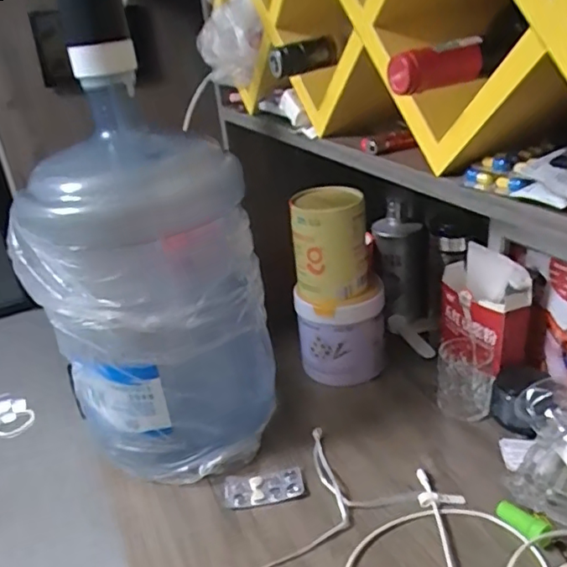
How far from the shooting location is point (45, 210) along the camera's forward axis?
560 mm

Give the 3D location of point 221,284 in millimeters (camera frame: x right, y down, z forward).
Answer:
(-67, 1, 610)

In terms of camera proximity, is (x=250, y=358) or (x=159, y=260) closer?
(x=159, y=260)

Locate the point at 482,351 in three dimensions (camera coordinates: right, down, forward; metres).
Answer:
(0.263, 0.089, 0.746)

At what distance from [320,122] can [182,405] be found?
0.35 m

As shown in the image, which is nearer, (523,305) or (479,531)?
(479,531)

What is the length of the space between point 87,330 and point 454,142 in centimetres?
41.4

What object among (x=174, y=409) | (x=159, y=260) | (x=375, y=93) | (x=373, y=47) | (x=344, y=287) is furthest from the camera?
(x=344, y=287)

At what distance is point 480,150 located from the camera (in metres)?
0.41

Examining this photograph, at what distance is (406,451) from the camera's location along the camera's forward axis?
0.71 meters

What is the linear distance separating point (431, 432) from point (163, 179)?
0.46 m

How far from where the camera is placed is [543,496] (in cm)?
60.1

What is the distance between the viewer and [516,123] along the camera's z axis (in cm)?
38.2

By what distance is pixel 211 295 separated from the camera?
0.61 meters

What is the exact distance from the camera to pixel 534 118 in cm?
38.5

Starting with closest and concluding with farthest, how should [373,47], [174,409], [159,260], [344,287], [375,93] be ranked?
[373,47] → [375,93] → [159,260] → [174,409] → [344,287]

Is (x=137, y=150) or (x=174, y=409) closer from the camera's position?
(x=137, y=150)

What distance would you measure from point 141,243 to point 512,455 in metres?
0.49

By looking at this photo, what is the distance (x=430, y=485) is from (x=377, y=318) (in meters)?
0.24

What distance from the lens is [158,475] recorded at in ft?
2.25

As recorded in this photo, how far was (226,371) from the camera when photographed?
661mm

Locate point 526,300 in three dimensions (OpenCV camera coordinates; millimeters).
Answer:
(302, 21, 703)

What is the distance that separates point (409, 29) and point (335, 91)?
0.274 feet
